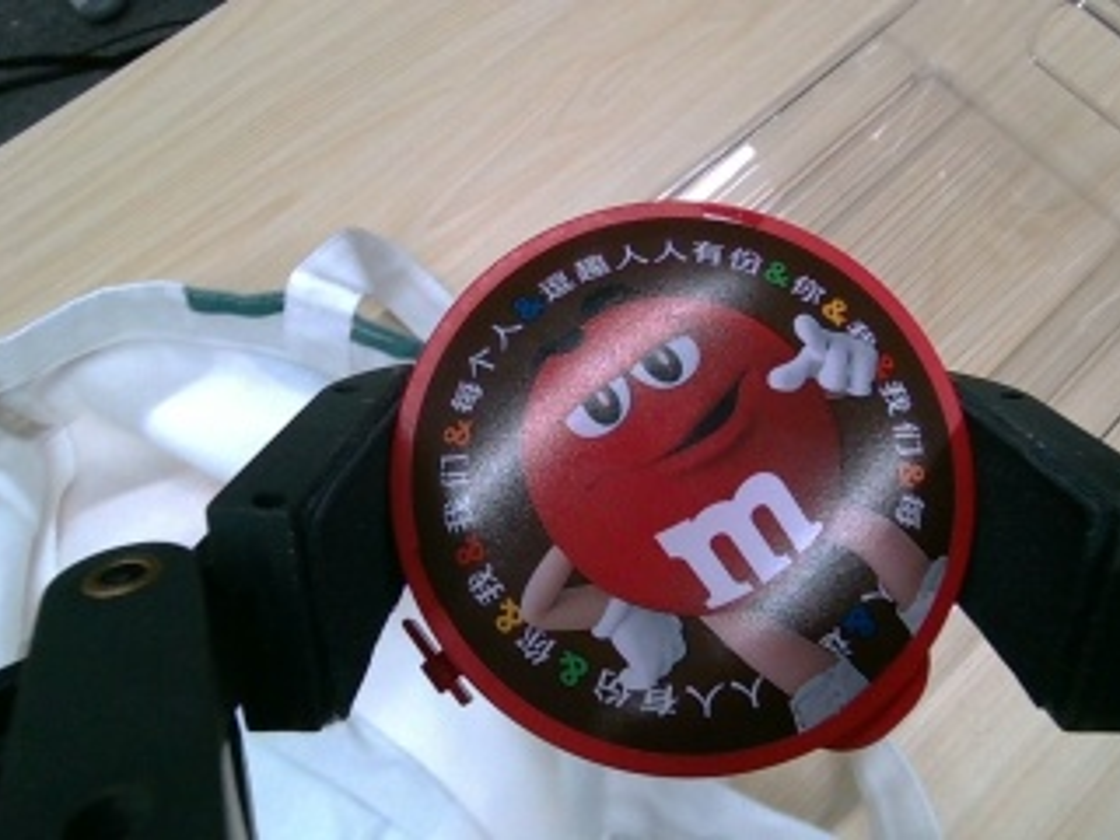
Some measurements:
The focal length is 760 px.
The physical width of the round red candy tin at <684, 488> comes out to 2.6 inches.
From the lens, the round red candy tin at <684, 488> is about 3.3 inches away.
